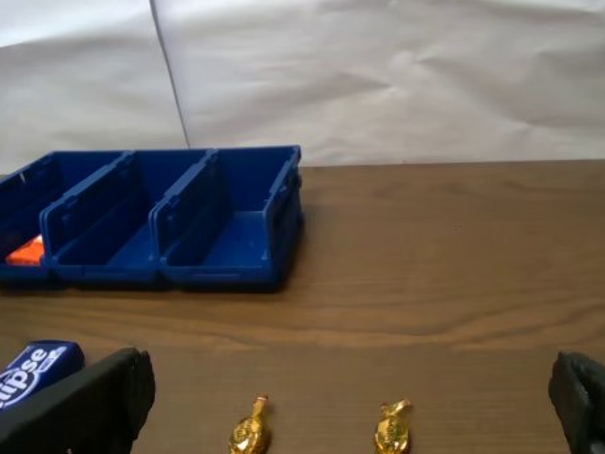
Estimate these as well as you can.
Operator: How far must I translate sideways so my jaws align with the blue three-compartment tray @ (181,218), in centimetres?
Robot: left 16.2cm
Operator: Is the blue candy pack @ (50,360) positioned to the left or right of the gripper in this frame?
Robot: left
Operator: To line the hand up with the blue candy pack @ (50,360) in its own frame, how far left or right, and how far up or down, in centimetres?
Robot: left 21.3cm / down 14.8cm
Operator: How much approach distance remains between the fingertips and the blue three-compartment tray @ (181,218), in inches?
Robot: about 10.4in
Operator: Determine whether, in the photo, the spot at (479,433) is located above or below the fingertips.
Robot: below
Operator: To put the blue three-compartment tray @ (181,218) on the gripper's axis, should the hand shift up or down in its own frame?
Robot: down
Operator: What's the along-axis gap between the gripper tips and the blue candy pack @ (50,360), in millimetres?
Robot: about 135mm
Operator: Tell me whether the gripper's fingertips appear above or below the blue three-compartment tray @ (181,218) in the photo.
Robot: below
